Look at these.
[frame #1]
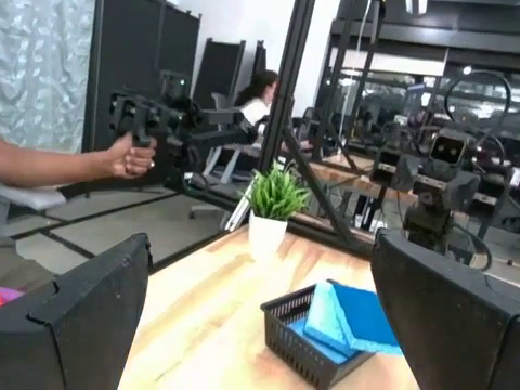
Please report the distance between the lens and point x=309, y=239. Approximately 32.3 inches.
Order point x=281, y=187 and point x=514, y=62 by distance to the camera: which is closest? Point x=281, y=187.
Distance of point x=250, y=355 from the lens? Approximately 16.2 inches.
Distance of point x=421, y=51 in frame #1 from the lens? Approximately 167.5 inches.
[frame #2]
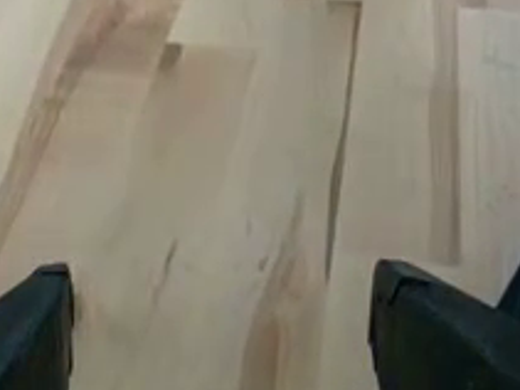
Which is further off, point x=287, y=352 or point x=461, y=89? Point x=461, y=89.
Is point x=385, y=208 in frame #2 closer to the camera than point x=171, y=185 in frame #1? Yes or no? Yes.
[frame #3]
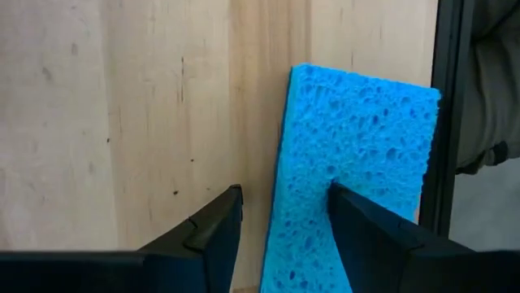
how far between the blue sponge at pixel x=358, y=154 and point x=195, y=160 Approximately 2.4 inches.
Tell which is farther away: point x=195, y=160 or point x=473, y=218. Point x=473, y=218.
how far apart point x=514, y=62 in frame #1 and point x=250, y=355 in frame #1 Approximately 189.3 inches.
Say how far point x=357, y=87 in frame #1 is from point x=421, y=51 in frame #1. Approximately 37.6 inches.
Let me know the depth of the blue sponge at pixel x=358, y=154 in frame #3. Approximately 4.0 inches.
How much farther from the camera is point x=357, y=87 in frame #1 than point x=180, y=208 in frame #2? 147.9 inches.
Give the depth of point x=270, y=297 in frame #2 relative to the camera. Approximately 10.8 inches.
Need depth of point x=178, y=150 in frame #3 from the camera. Approximately 3.8 inches.
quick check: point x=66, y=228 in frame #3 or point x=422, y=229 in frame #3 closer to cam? Point x=422, y=229 in frame #3.
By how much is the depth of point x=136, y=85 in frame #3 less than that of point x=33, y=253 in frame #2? 7.7 inches.
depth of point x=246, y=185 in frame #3 Approximately 4.2 inches.
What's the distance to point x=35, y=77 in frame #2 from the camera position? Approximately 14.0 inches.
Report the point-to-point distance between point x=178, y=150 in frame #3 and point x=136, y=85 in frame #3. Approximately 1.0 inches.
